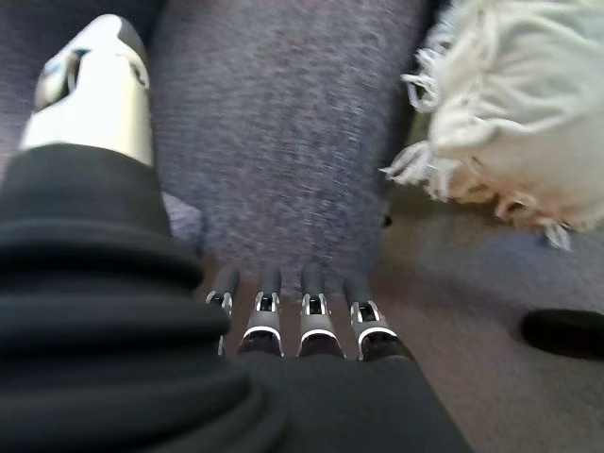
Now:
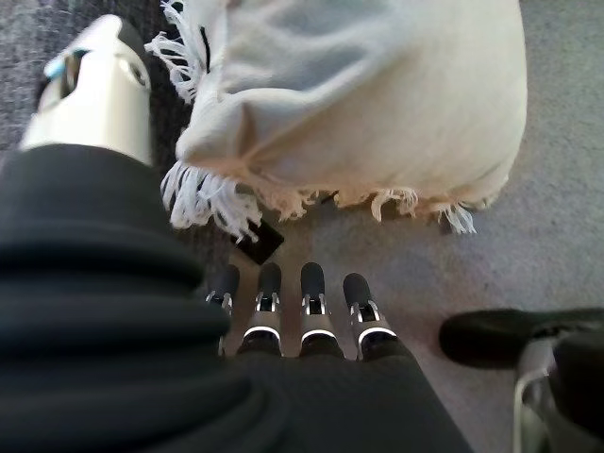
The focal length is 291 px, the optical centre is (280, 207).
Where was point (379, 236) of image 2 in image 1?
[483, 235]
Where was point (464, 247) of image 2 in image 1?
[562, 256]
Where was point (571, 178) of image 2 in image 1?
out of view
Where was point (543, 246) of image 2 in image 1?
out of view
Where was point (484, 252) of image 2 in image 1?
[582, 262]
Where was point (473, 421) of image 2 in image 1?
[535, 398]
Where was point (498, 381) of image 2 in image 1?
[567, 368]
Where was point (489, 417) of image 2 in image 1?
[551, 397]
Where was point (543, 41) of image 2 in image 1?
out of view
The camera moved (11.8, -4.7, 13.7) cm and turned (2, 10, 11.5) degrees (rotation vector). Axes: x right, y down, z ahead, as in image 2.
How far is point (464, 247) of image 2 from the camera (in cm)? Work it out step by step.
In image 1: (562, 256)
Lens distortion: too large to triangulate
Depth by eye ≈ 43.5 cm
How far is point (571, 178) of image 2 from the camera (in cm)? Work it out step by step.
In image 1: out of view, so can't triangulate
Depth by eye ≈ 38.2 cm
